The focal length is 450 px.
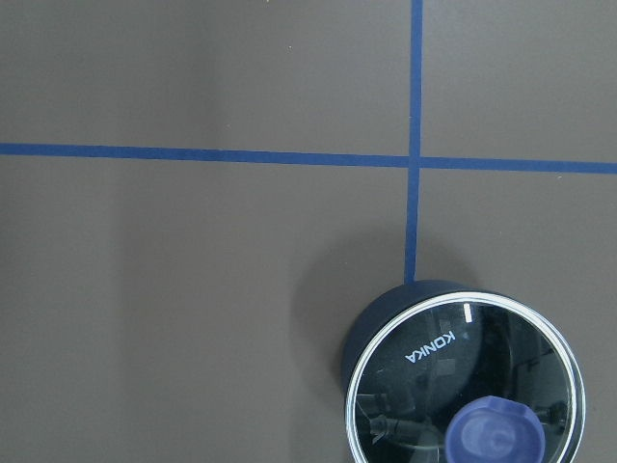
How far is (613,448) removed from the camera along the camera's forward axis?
42.5 centimetres

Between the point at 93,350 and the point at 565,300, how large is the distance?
0.435 metres

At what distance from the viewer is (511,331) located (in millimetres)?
395

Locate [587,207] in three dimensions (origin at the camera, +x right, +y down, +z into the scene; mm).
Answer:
(257, -24, 412)

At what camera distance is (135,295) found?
401 mm

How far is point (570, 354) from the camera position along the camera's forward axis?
32.3 centimetres

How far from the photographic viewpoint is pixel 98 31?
1.271 ft

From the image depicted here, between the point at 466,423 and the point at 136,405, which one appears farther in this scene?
the point at 136,405

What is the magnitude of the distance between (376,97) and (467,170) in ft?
0.344

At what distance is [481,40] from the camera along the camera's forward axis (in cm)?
40.0

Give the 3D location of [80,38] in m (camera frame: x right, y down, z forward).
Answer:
(-0.198, -0.170, 0.387)

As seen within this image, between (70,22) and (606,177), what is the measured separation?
499mm

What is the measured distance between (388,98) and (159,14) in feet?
0.700

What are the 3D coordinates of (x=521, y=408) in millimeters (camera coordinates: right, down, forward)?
(131, 108, 276)

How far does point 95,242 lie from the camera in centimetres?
39.7

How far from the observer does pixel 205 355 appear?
1.333ft

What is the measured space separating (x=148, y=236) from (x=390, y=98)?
0.248m

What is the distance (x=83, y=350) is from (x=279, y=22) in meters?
0.340

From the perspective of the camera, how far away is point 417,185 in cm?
40.5

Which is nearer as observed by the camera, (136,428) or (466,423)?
(466,423)
